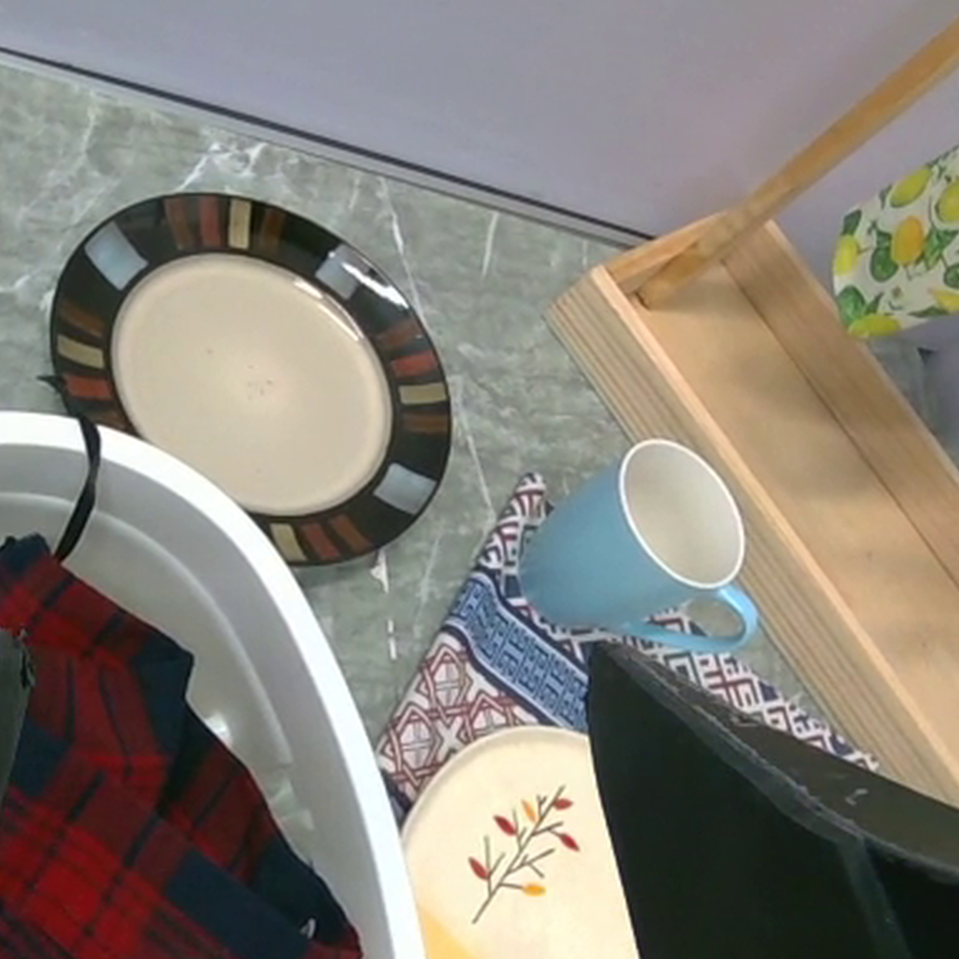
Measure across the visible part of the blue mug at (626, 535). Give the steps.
True span: about 10.4 cm
Opposite edges: (544, 522), (744, 555)
Apparent span = sqrt((744 - 544)^2 + (555 - 522)^2) = 203 px
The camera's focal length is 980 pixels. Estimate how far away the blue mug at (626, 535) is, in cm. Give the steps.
Distance from the camera = focal length * true span / apparent span = 980 * 10.4 / 203 = 50.2 cm
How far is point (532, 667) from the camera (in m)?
0.547
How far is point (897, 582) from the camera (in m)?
0.736
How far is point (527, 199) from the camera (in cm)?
72.4
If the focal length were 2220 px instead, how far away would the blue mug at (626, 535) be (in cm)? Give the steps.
Distance from the camera = focal length * true span / apparent span = 2220 * 10.4 / 203 = 113.7 cm
